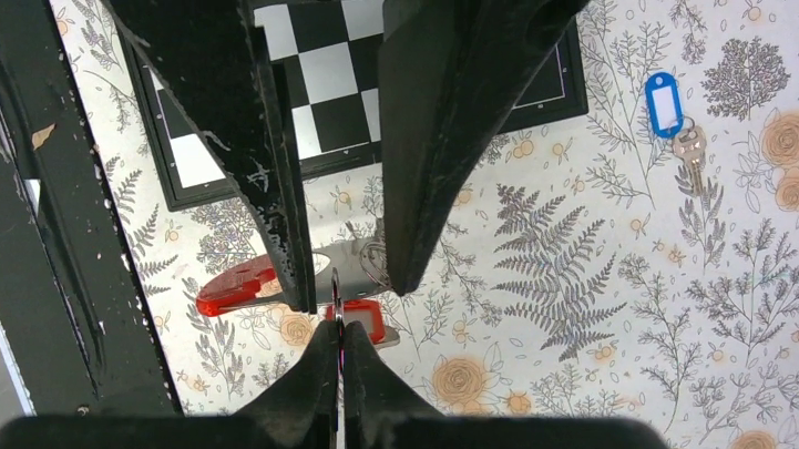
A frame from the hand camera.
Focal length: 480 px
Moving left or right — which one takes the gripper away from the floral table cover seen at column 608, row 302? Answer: left
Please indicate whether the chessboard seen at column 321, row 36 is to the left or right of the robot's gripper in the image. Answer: left
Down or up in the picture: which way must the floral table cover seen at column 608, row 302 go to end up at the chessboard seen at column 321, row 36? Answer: up
